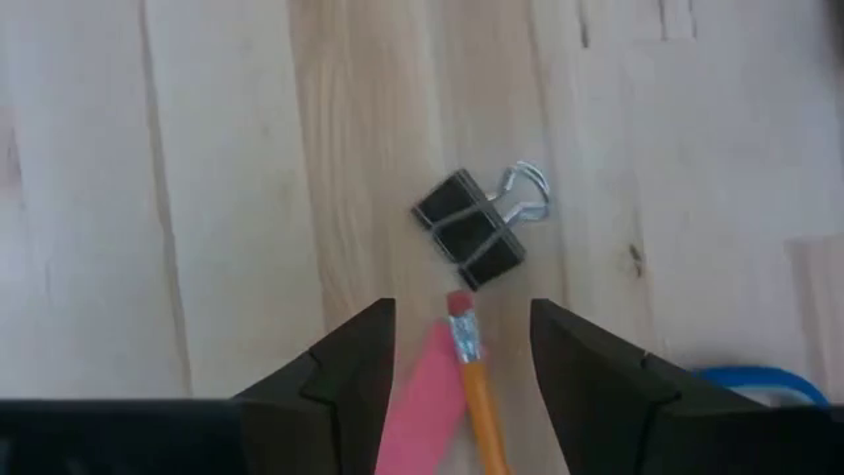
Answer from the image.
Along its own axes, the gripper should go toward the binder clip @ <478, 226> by 0.5 cm to the right and 1.6 cm up.
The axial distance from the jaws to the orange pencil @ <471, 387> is 1.0 cm.
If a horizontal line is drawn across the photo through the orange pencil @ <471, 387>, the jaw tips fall above it.
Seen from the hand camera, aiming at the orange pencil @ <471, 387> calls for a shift down.
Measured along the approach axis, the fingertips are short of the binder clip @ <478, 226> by 2.2 cm.
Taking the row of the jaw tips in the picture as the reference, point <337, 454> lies below it.
